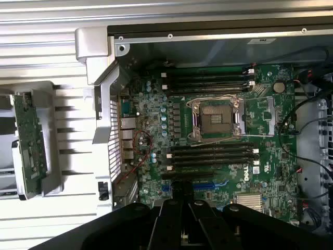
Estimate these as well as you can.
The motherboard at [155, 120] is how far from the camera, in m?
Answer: 0.358 m
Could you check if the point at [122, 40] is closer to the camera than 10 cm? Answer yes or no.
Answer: No
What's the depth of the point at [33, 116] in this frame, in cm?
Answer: 33.0 cm
